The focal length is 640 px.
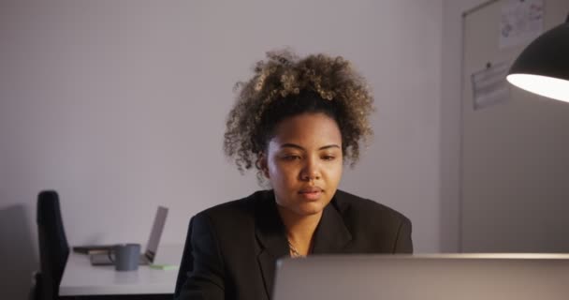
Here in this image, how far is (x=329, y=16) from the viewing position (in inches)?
135

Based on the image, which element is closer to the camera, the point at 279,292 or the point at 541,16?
the point at 279,292

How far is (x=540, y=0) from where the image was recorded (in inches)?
101

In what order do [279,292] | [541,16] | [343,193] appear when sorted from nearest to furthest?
[279,292] → [343,193] → [541,16]

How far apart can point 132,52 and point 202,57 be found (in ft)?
1.15

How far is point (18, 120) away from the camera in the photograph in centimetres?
309

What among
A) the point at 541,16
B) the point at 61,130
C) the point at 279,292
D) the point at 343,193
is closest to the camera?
the point at 279,292

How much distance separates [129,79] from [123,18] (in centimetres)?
31

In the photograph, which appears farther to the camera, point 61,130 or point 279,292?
point 61,130

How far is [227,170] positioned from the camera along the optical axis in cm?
328

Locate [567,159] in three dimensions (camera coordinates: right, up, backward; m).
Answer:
(1.07, -0.04, -2.41)

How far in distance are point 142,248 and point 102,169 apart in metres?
0.44

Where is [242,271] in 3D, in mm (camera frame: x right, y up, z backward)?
(-79, -231, -1214)

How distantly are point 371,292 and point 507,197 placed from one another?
2366mm

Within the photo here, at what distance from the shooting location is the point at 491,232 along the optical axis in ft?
9.65

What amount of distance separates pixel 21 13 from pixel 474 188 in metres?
2.35

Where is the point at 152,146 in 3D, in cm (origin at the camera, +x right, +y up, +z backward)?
(-67, 2, -321)

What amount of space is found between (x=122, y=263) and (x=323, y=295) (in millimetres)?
1870

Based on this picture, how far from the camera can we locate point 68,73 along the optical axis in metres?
3.15

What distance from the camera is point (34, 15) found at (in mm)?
3105

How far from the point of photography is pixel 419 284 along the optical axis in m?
0.63

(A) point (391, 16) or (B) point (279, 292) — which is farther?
(A) point (391, 16)

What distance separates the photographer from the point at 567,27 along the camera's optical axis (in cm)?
135
